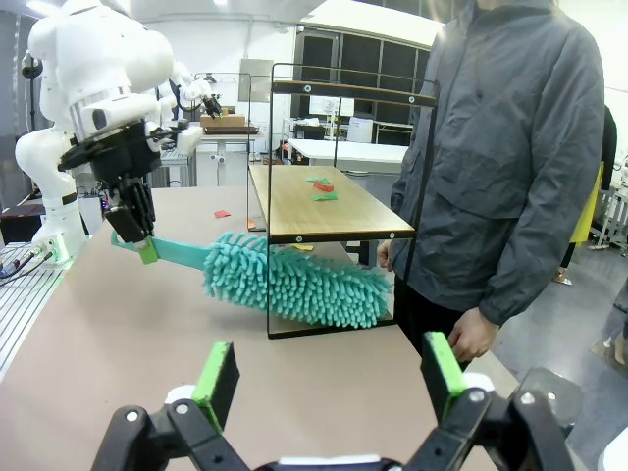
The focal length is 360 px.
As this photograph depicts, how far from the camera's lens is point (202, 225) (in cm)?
86.1

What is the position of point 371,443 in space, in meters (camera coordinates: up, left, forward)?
(-0.217, -0.062, 0.342)

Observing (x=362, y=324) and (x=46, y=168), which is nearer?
(x=362, y=324)

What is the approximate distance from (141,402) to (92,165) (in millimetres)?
291

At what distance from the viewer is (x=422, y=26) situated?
6138 mm

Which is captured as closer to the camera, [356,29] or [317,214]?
[317,214]

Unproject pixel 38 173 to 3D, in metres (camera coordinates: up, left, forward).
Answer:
(0.194, 0.750, 0.737)

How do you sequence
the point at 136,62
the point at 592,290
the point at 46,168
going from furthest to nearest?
the point at 592,290
the point at 46,168
the point at 136,62

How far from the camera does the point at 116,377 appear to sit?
38.6 cm

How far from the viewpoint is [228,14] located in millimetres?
5309

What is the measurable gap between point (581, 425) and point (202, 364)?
5.667 ft

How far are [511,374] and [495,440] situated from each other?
1845 millimetres

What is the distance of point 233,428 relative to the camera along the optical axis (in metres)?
0.347

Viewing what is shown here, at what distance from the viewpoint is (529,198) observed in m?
0.471

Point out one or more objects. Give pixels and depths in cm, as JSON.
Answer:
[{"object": "shelf", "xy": [324, 211], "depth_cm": 52.4}, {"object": "person", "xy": [501, 167], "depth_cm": 49.8}, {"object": "duster", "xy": [294, 279], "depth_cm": 48.6}]

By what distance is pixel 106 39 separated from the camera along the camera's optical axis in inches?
12.54

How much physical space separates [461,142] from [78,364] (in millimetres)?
681

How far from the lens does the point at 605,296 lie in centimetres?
225.0
